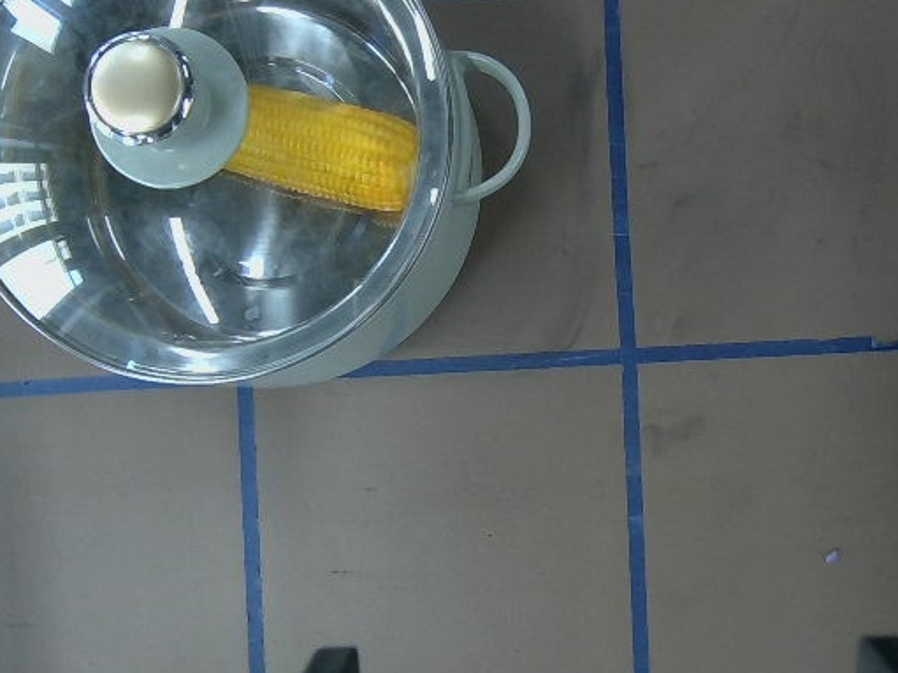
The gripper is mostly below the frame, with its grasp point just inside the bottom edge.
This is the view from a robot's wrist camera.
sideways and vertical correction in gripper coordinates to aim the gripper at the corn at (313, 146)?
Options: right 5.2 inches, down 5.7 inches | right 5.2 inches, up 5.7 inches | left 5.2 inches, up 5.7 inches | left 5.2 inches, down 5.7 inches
left 5.2 inches, up 5.7 inches
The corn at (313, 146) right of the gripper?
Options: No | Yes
No
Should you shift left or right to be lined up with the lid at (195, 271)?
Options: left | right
left
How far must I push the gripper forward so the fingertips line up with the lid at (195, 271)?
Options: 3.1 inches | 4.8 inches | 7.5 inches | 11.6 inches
11.6 inches
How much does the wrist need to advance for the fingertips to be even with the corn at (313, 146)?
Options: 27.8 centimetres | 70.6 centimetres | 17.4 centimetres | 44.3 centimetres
27.8 centimetres
